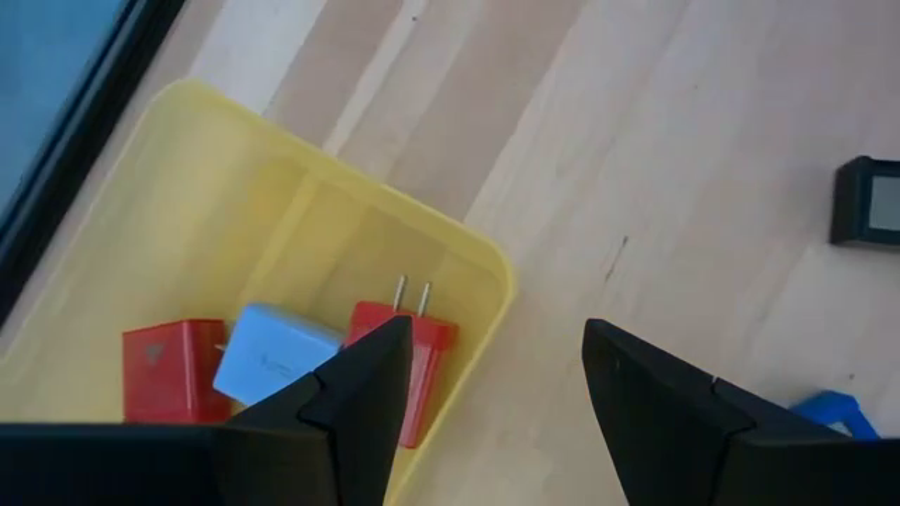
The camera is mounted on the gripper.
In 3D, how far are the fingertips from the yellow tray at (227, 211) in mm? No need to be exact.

213

